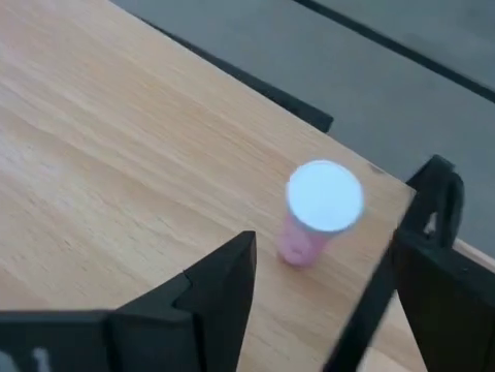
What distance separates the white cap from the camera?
11.1 centimetres
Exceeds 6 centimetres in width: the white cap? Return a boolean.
false
